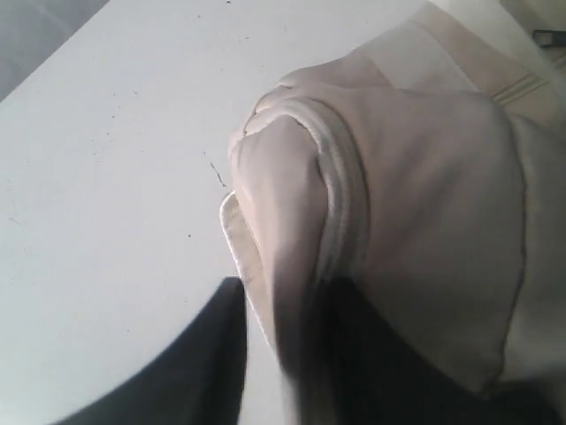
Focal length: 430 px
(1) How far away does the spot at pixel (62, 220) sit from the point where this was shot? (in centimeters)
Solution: 44.4 centimeters or so.
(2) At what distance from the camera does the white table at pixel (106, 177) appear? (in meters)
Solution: The camera is 0.433 meters from the white table at pixel (106, 177).
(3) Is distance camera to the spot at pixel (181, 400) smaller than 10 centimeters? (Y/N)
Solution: Y
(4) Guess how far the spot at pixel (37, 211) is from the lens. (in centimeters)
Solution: Looks like 46.2 centimeters.
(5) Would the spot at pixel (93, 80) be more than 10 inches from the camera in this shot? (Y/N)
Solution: Y
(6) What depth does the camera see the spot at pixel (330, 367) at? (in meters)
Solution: Approximately 0.110 meters.
